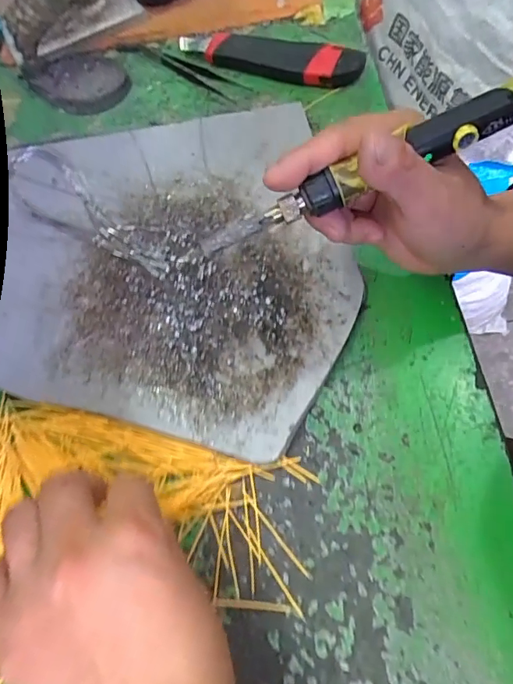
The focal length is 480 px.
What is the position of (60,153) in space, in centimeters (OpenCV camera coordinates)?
(-15.7, -15.1, 38.4)

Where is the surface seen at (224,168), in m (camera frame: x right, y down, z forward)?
(-0.024, -0.131, 0.362)

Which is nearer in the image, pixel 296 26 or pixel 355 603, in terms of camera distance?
pixel 355 603

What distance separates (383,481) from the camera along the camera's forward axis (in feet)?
0.848

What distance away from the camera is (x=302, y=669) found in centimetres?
22.1

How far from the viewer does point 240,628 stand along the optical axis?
23.0cm

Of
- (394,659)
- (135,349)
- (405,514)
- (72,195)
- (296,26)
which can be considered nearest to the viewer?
(394,659)

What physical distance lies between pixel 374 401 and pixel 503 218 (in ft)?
0.386

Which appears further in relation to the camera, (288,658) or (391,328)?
(391,328)

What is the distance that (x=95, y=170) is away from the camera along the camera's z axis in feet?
1.224

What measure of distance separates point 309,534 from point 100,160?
311 millimetres

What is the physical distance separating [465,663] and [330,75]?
0.416m

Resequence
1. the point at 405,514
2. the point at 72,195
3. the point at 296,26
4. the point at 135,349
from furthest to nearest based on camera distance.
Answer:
the point at 296,26
the point at 72,195
the point at 135,349
the point at 405,514

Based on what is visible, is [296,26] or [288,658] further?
[296,26]

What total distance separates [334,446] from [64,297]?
0.198 m

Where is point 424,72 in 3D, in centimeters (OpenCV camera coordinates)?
(18.0, -28.9, 51.4)

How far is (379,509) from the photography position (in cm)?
25.2

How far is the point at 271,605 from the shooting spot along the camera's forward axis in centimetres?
23.4

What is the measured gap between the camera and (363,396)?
11.08 inches

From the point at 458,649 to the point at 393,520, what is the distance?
61mm

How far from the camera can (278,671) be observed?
0.221 m

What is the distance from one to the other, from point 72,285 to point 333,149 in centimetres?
19.7

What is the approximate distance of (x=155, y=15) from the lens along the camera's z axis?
1.578 feet
